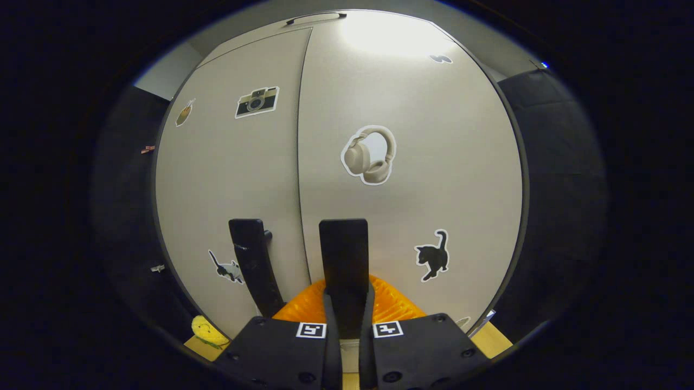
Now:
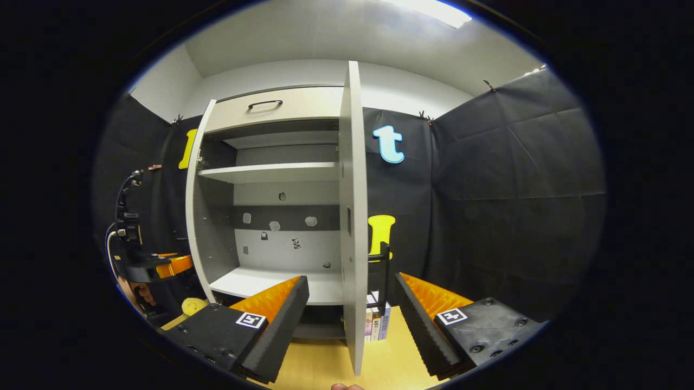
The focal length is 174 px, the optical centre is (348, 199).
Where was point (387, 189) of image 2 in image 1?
hidden
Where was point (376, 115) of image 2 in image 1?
hidden
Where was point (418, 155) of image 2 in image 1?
hidden
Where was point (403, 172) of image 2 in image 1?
hidden
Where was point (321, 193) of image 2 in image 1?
hidden
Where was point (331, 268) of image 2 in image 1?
hidden
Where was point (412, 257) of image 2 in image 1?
hidden
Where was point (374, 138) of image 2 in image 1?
hidden
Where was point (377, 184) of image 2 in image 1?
hidden
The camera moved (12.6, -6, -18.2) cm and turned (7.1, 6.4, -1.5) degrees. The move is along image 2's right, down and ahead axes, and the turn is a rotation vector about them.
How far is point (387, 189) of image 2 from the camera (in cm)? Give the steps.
In image 1: hidden, so can't triangulate
Depth by eye ≈ 99.6 cm
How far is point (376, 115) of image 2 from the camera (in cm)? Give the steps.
In image 1: hidden, so can't triangulate
Depth by eye ≈ 104.0 cm
